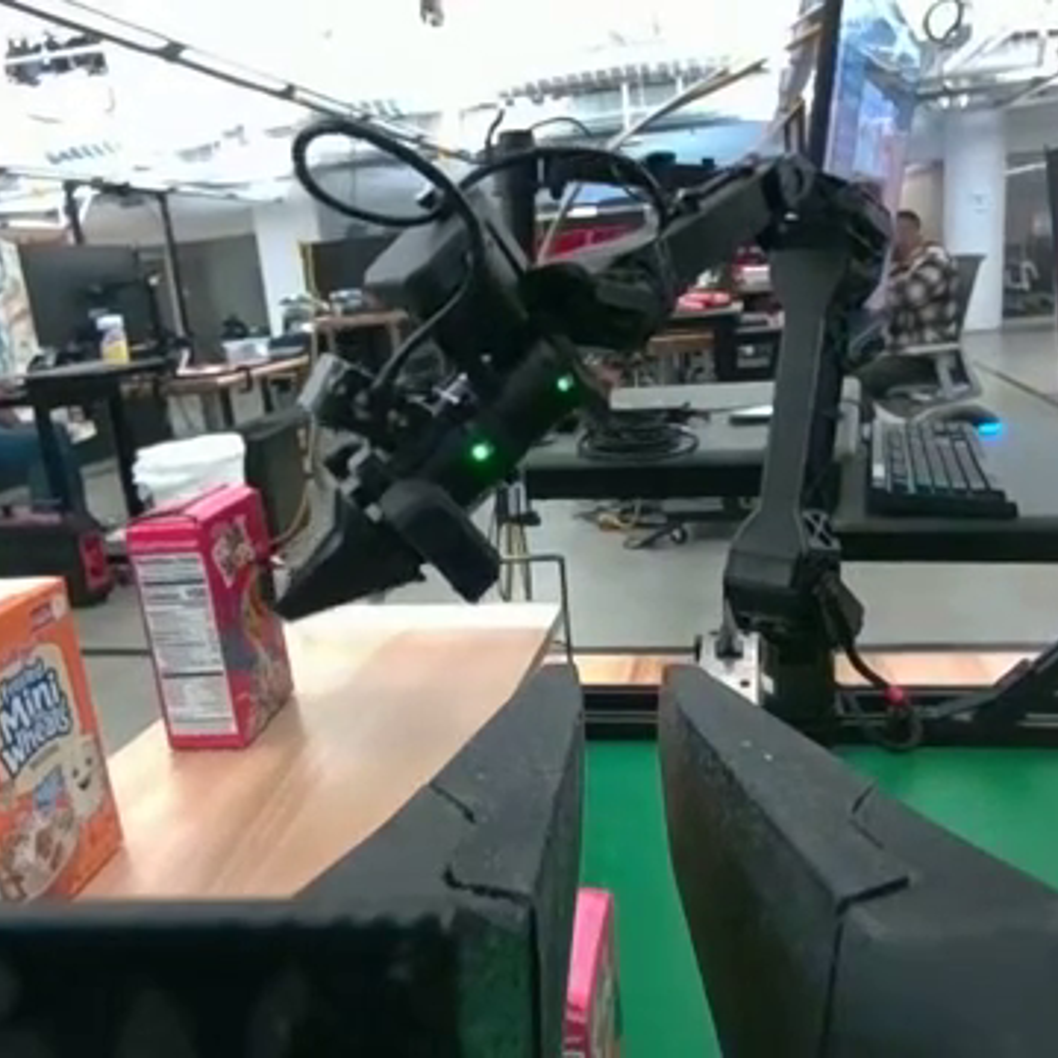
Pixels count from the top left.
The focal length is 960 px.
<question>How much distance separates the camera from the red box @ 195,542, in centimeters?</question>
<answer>45.6 centimeters</answer>
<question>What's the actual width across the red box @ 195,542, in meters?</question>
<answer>0.066 meters</answer>
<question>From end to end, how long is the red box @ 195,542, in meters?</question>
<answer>0.127 meters</answer>
